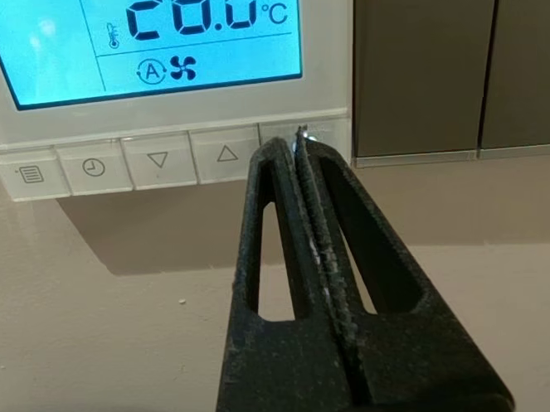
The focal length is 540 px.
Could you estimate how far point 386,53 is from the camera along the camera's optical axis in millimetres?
117

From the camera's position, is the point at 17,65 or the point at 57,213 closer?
the point at 17,65

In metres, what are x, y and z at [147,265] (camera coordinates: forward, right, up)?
(0.168, -0.041, -0.019)

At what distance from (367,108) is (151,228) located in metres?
0.07

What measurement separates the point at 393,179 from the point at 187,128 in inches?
2.50

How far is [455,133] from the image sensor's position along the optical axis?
128 mm

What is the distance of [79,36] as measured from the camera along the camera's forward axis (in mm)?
107

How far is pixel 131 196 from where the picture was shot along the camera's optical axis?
5.96 inches

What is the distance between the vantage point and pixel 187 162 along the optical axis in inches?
4.96

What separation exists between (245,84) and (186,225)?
0.06 meters

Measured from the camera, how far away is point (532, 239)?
0.560 ft

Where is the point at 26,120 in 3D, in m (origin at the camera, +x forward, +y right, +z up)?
(0.117, -0.057, 0.020)

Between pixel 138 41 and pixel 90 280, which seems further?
pixel 90 280

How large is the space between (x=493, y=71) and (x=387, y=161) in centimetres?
3.0

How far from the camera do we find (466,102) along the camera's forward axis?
12.4 centimetres

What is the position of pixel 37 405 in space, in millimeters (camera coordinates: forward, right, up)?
(211, -97, -81)

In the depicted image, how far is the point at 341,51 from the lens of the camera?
0.372 ft

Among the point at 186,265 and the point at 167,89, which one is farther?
the point at 186,265

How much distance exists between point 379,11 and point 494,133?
0.04 meters

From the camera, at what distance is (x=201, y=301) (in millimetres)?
179

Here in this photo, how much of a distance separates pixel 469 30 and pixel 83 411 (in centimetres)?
19.6
